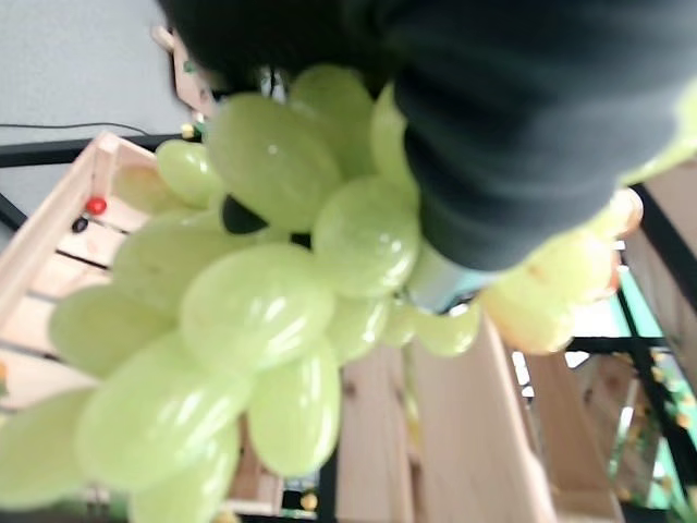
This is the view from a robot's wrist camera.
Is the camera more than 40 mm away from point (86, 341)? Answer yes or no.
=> Yes.
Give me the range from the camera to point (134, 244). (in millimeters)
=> 89 mm.
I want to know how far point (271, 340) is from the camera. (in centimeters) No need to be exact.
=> 7 cm.
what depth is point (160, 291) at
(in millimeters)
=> 84 mm.
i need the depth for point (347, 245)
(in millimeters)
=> 69 mm.
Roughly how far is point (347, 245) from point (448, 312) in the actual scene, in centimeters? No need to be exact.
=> 3 cm.
